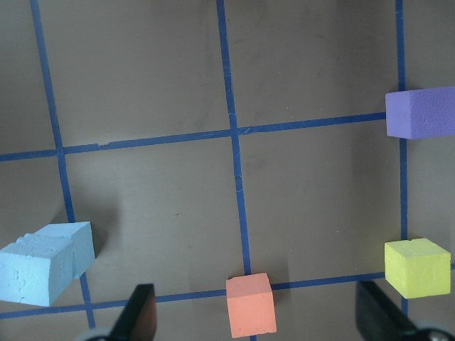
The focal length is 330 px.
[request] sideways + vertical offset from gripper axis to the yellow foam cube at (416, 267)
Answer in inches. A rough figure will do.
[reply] 9in to the right and 4in down.
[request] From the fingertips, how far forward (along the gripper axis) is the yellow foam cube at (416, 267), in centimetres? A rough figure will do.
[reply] 27cm.
